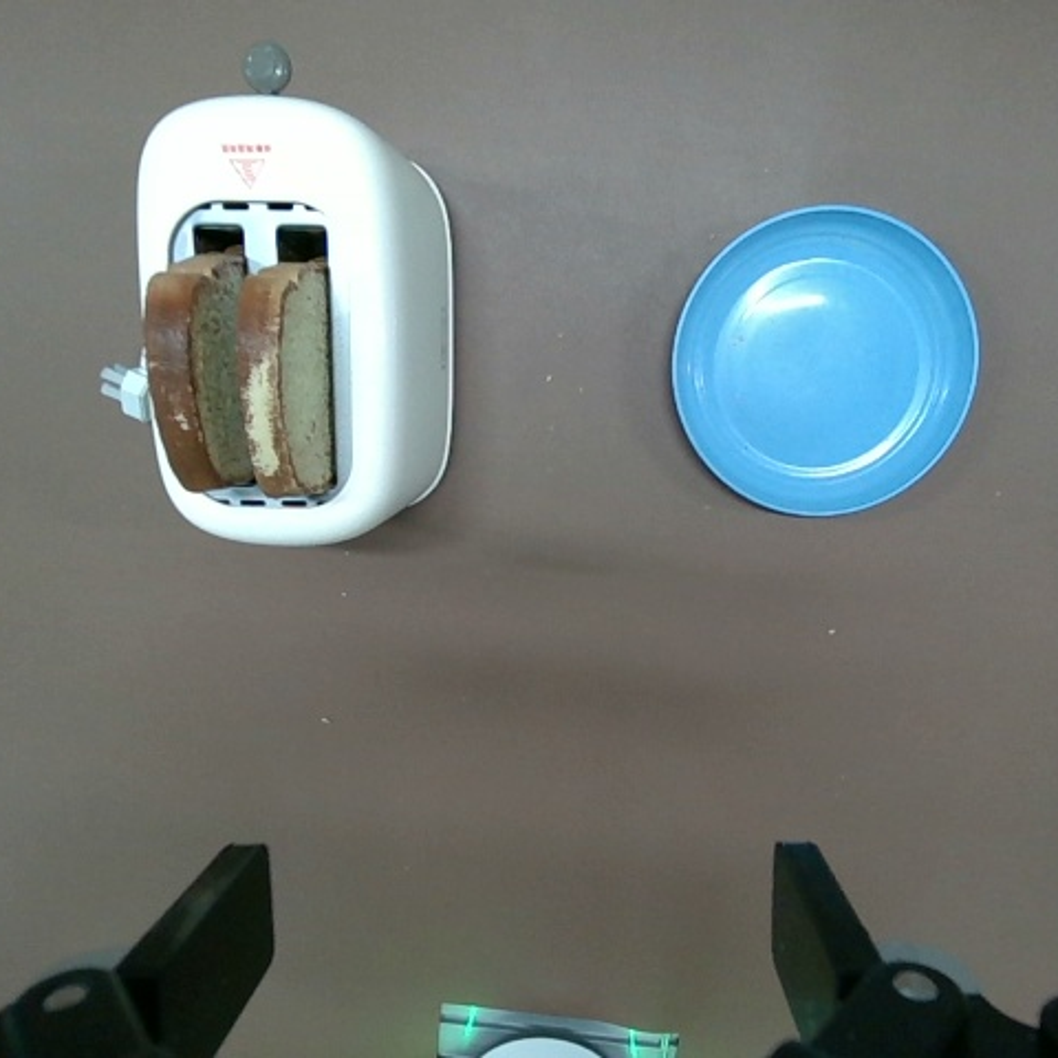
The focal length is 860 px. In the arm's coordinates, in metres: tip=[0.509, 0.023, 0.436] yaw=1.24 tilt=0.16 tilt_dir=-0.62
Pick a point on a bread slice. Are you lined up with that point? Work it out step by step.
Bread slice: at (285, 309)
Spot straight below the gripper: (591, 476)
Gap right in the picture ≈ -0.124 m
Gap up in the picture ≈ 0.111 m
Picture right, in the arm's axes = (cos(yaw), sin(yaw)) = (cos(1.24), sin(1.24)) = (0.325, 0.946)
Picture up, in the arm's axes = (-sin(yaw), cos(yaw)) = (-0.946, 0.325)
Move = gap right × picture right + gap up × picture up = -0.124 × (0.325, 0.946) + 0.111 × (-0.946, 0.325) = (-0.145, -0.081) m
New position = tip + move = (0.509, 0.023) + (-0.145, -0.081) = (0.364, -0.058) m
Length of the move = √((-0.145)² + (-0.081)²) = 0.166 m
Lined up (within 0.02 m)? 0.166 ≥ 0.02, so no
